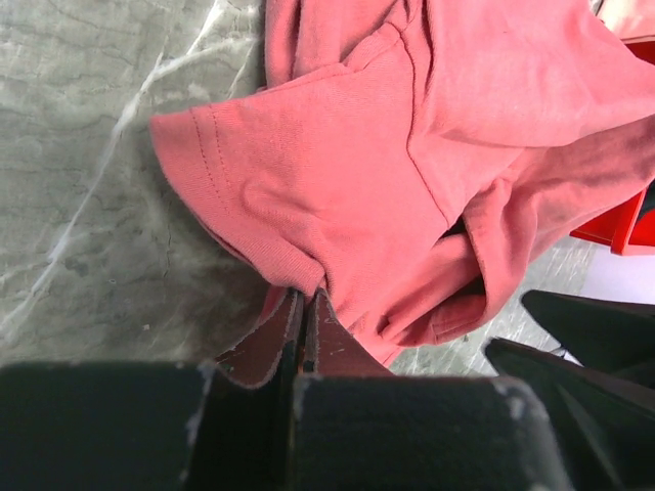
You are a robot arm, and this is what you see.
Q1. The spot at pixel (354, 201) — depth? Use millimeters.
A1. The spot at pixel (354, 201) sits about 171 mm away.

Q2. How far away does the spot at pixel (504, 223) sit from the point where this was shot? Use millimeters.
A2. About 259 mm from the camera.

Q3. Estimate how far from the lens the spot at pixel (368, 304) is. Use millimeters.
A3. Close to 181 mm.

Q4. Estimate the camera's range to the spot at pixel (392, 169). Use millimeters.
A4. Depth: 180 mm.

